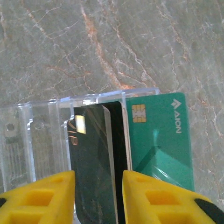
Question: What is the full left/right, up/down, forward/back move of the jaws toward the dark card at [93, 159]? (in centimeters)
Answer: 0.4 centimetres to the left, then 0.4 centimetres up, then 1.1 centimetres forward.

